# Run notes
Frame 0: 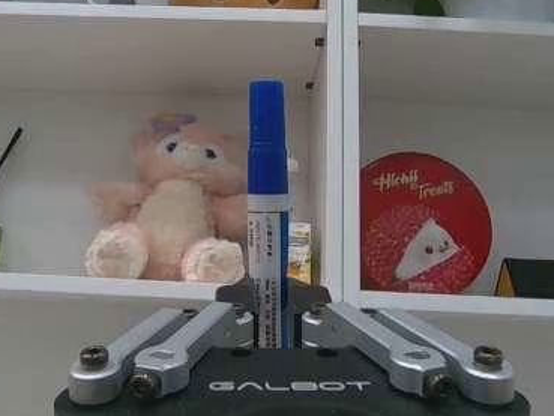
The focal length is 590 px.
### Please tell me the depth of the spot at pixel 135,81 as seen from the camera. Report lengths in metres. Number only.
0.833

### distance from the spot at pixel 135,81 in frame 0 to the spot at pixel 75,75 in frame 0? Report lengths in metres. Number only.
0.086

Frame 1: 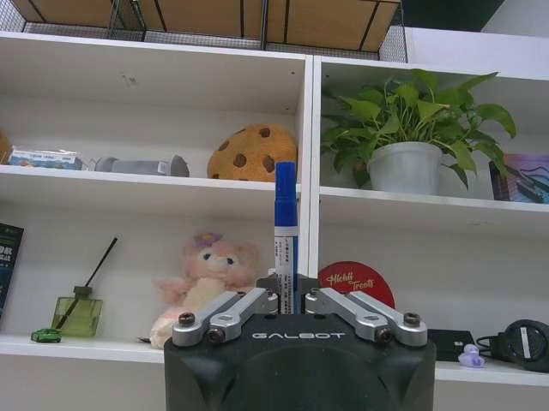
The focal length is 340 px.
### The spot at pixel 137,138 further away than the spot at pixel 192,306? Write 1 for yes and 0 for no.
1

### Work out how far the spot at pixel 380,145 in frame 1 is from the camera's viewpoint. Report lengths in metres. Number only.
0.731

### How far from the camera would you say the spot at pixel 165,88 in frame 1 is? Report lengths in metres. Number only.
0.870

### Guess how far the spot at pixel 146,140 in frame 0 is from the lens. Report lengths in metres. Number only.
0.797

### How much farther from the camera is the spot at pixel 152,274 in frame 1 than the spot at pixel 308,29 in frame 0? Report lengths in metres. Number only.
0.124

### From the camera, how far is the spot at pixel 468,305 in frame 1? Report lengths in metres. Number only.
0.812

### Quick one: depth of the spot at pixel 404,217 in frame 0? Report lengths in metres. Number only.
0.783

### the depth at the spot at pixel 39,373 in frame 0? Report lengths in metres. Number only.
0.790

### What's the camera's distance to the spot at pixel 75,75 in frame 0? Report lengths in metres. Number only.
0.814

